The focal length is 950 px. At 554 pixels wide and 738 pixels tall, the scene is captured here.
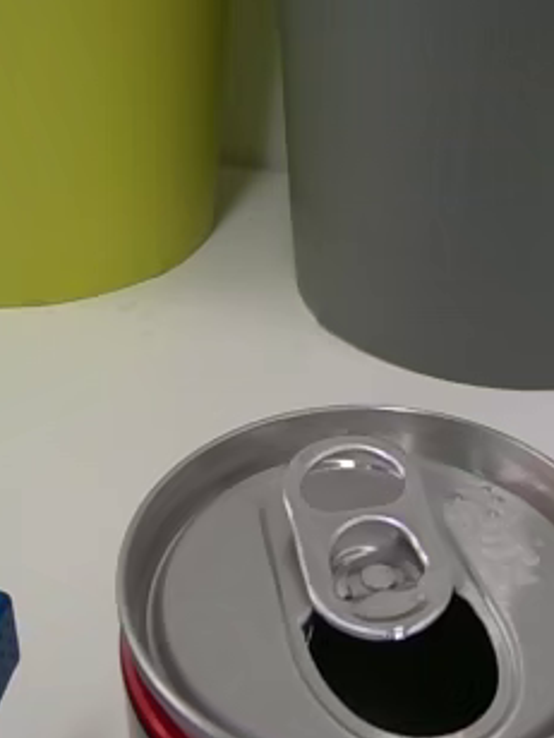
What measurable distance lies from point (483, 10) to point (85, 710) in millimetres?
196

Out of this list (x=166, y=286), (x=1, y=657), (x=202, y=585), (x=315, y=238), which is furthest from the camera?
(x=166, y=286)

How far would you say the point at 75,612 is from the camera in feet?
0.749

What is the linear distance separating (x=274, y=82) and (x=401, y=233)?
18.7 centimetres

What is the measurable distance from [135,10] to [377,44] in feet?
0.299

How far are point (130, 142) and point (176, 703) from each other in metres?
0.280

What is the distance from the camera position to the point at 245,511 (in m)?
0.105

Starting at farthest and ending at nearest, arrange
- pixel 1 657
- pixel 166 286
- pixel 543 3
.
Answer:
pixel 166 286 > pixel 543 3 > pixel 1 657

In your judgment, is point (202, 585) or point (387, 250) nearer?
point (202, 585)

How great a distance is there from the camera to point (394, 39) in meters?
0.259

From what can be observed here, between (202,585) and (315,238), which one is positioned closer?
(202,585)

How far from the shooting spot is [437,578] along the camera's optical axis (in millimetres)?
96

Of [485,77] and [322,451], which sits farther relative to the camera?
[485,77]

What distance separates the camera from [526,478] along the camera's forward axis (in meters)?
0.110

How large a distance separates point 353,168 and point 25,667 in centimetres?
17.1

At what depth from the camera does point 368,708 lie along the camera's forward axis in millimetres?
86

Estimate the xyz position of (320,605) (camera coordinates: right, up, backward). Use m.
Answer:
(0.004, -0.023, -0.093)

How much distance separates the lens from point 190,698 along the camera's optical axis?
8.4cm

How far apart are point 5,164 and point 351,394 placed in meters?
0.139

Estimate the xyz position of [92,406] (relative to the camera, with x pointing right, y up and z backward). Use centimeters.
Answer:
(-5.7, -1.1, -30.2)

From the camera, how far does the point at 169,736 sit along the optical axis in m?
0.085

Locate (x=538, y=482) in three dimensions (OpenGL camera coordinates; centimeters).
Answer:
(3.1, -1.3, -10.9)

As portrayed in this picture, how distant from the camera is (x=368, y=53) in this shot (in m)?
0.267
